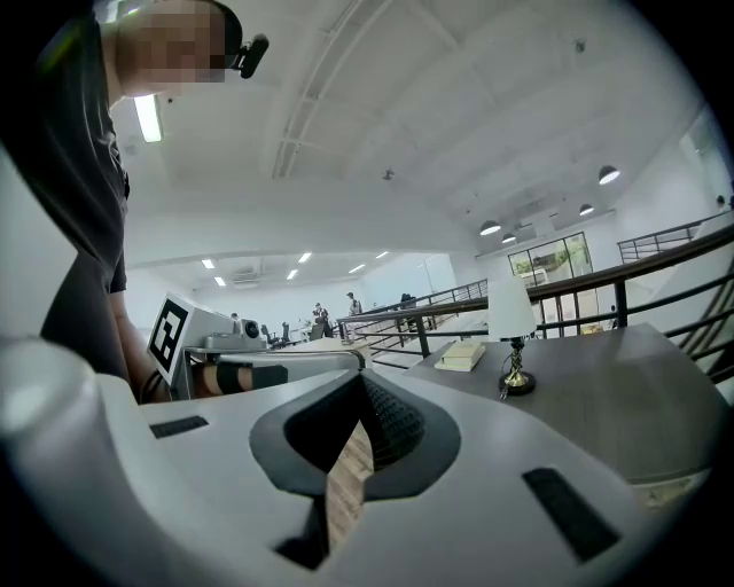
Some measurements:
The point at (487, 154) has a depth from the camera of 8.8 feet.
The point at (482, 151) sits 8.6 feet from the camera.
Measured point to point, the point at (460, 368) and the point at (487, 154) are 14.3 feet apart.
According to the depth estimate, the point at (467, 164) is 9.9 feet from the camera.
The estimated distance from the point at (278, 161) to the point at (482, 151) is 12.7 feet.
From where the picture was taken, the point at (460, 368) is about 2.4 feet away.
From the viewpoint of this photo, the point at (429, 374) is 2.5 feet away.
